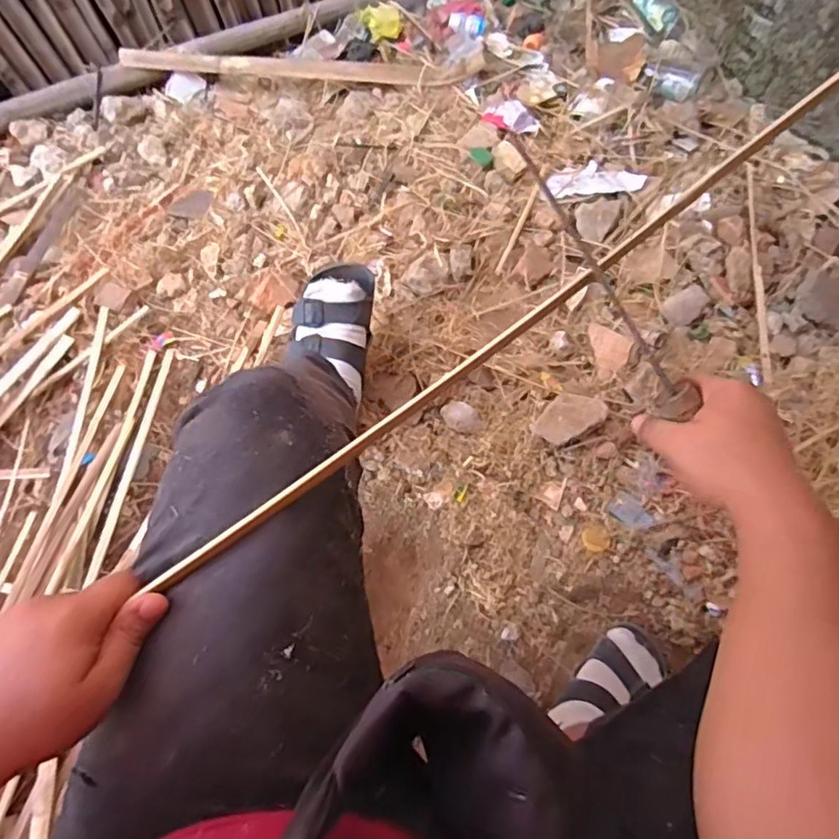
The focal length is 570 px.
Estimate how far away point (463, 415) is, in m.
0.843
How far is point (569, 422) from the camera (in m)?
0.812
